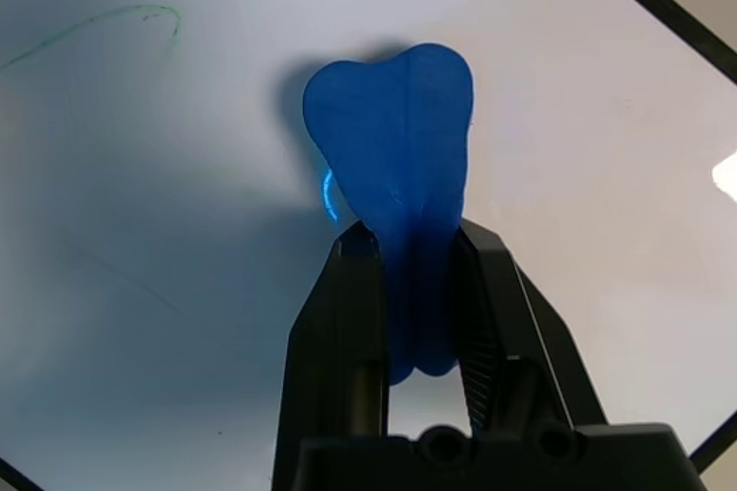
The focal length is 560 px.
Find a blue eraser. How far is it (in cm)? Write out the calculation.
Pixel: (399, 154)
Opposite edges: (380, 59), (444, 374)
Size in the image = √((444 - 380)² + (374 - 59)²) = 321 px
True size ≈ 7.3 cm
Distance from the camera = focal length · true size / size in the image = 560 · 7.3 / 321 = 12.7 cm
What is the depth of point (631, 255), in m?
0.16
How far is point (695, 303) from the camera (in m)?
0.16
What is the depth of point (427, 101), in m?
0.12
